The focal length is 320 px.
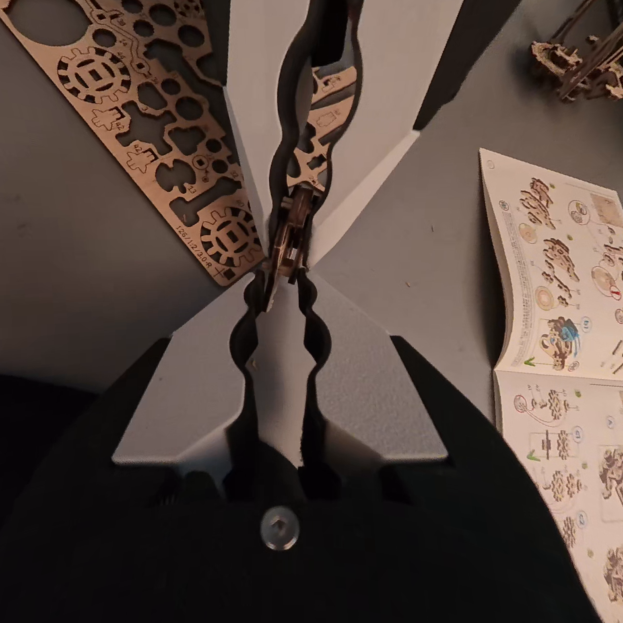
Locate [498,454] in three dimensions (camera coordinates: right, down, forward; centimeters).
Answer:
(3.7, 2.8, 6.9)

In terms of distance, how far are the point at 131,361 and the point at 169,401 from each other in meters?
0.073

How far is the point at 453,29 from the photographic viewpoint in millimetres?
86

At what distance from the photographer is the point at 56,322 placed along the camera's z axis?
0.124 meters

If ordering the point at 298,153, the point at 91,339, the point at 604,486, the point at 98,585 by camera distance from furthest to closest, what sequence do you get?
the point at 604,486
the point at 298,153
the point at 91,339
the point at 98,585

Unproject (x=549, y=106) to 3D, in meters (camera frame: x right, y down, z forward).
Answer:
(0.186, -0.163, 0.269)

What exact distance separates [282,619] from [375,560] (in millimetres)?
15

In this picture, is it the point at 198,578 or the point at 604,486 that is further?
the point at 604,486

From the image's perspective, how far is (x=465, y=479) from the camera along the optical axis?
0.209ft

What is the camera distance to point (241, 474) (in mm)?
126

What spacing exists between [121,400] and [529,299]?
0.717 feet

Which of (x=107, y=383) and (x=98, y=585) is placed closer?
(x=98, y=585)

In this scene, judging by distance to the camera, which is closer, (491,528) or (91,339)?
(491,528)

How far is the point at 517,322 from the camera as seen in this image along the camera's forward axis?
200 millimetres

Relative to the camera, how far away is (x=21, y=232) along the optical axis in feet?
0.403

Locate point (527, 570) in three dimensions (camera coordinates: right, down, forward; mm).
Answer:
(32, 39, 53)

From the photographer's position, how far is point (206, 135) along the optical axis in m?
0.156

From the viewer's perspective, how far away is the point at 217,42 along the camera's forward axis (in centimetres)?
9.8

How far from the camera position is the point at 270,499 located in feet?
0.421

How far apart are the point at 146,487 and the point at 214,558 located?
0.020 metres

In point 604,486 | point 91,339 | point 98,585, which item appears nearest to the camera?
point 98,585

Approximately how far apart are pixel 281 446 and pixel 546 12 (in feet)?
1.337

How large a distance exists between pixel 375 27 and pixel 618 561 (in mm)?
313
